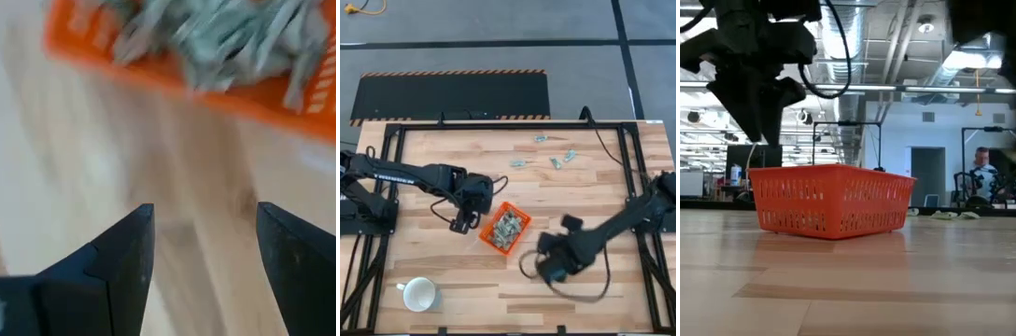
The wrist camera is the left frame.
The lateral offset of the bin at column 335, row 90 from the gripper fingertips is 7 centimeters right.
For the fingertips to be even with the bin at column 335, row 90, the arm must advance 7 centimeters.
